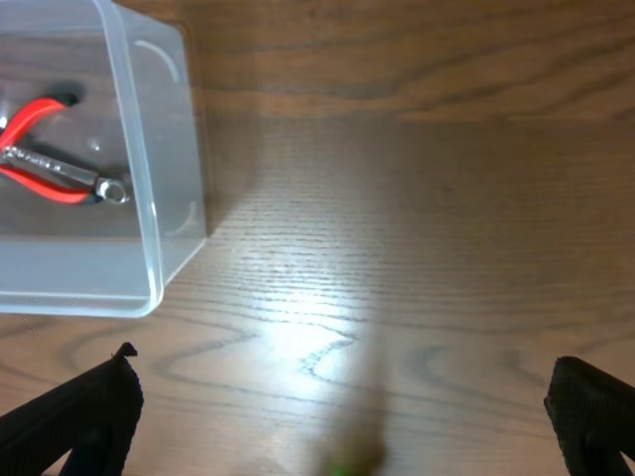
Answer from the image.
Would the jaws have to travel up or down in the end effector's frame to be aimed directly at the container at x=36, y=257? You'd move down.
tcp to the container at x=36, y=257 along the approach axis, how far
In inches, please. Still 9.5 in.
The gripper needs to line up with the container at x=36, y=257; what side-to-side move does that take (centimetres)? Something like 25.5 cm to the left.
